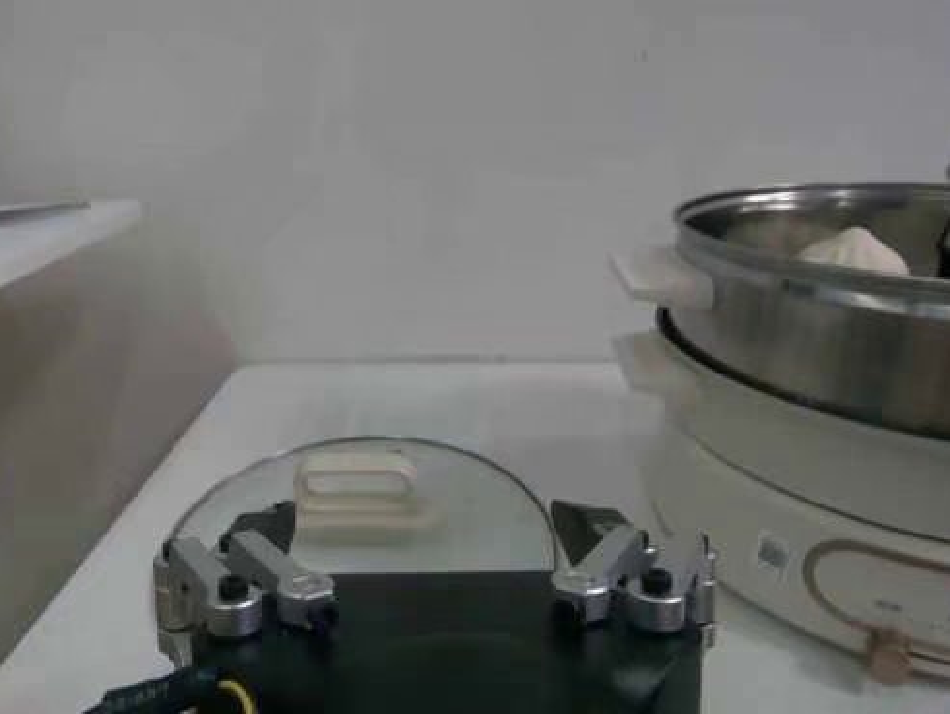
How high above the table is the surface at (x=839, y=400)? 158 mm
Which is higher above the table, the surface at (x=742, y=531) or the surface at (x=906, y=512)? The surface at (x=906, y=512)
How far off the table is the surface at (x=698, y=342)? 157 mm
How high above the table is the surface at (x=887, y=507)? 107 mm
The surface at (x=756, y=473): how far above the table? 96 mm
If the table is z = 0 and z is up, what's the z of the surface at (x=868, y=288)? 214 mm
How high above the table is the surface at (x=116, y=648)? 0 mm
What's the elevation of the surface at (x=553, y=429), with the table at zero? 0 mm
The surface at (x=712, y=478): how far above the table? 78 mm
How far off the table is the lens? 309 mm
